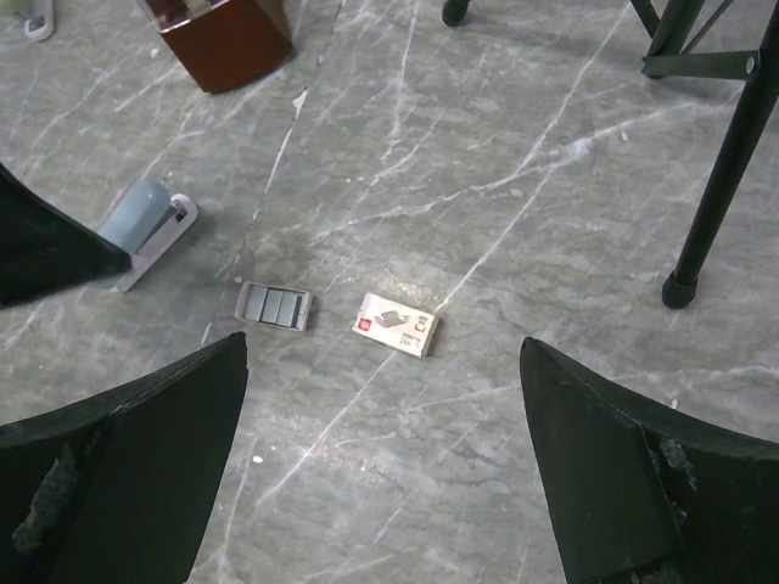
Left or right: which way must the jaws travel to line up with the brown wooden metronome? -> left
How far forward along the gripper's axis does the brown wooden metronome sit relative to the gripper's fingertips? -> ~32.2 centimetres
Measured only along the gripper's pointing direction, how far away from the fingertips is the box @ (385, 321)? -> ~11.8 centimetres
